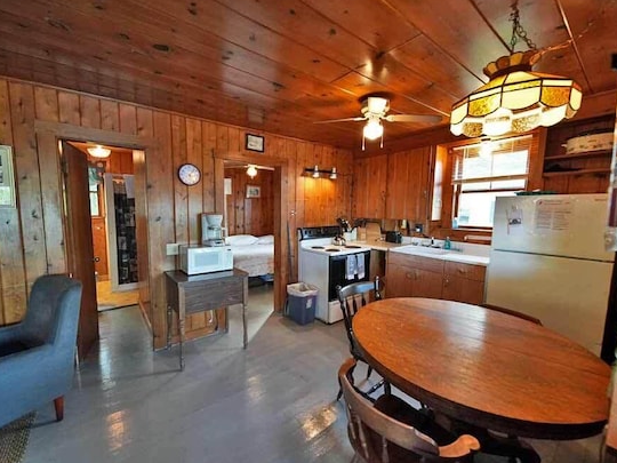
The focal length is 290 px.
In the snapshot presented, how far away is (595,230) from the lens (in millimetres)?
2266

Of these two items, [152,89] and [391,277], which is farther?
[391,277]

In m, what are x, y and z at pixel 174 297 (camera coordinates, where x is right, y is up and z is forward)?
(-1.29, -0.63, 2.67)

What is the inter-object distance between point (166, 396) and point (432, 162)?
3.68m

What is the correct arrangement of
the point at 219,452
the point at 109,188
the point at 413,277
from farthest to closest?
the point at 109,188 → the point at 413,277 → the point at 219,452

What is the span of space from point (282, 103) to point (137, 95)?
122cm

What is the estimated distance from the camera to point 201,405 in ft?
6.74

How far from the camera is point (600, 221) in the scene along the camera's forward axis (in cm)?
223

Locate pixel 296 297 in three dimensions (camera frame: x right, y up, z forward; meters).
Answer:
(-0.16, -0.82, 3.53)

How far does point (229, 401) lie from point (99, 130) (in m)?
2.47

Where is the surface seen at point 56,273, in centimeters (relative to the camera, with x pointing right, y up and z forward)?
(-210, -35, 229)

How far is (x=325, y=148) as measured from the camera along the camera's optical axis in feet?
13.8

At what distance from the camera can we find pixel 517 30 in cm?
156

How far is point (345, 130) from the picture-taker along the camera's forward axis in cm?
344

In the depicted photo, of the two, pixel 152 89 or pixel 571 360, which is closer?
pixel 571 360

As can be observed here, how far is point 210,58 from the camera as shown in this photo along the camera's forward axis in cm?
180

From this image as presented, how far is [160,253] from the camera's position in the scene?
2.83 meters

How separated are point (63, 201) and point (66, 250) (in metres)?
0.41

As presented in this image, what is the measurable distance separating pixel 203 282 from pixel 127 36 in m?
1.90

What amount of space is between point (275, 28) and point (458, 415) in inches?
75.7

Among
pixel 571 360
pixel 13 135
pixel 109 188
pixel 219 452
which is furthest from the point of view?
pixel 109 188

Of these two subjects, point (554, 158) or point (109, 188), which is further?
point (109, 188)

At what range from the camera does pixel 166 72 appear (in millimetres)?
1974
